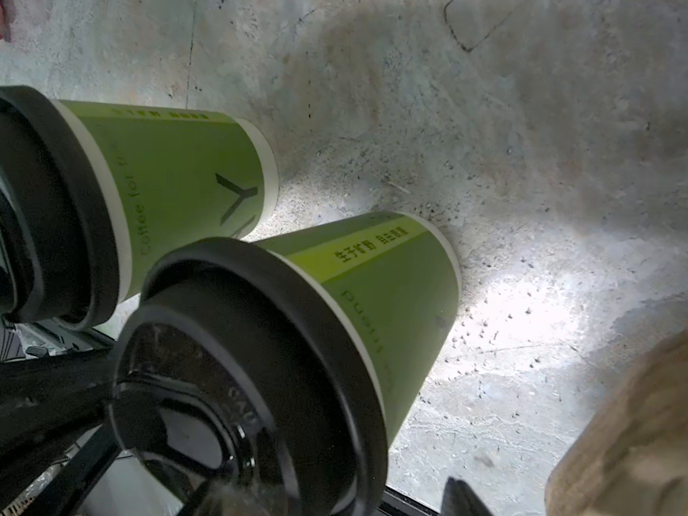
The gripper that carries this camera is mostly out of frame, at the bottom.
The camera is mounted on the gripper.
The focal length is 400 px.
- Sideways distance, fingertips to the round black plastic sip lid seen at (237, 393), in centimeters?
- left 2.0 centimeters
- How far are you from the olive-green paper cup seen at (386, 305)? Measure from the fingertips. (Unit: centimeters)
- 5.0 centimeters
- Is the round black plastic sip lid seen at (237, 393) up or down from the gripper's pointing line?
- up
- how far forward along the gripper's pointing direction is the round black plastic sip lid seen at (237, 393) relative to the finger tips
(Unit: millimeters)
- 8 millimeters
